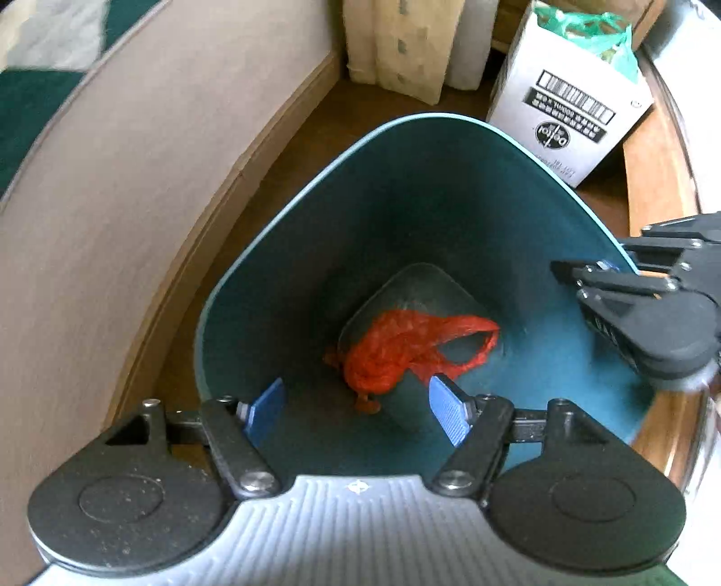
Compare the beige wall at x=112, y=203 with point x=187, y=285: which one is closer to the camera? It's the beige wall at x=112, y=203.
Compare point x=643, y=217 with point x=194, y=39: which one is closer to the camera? It's point x=194, y=39.
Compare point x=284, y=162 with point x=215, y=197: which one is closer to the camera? It's point x=215, y=197.
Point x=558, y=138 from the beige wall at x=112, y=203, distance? approx 630 mm
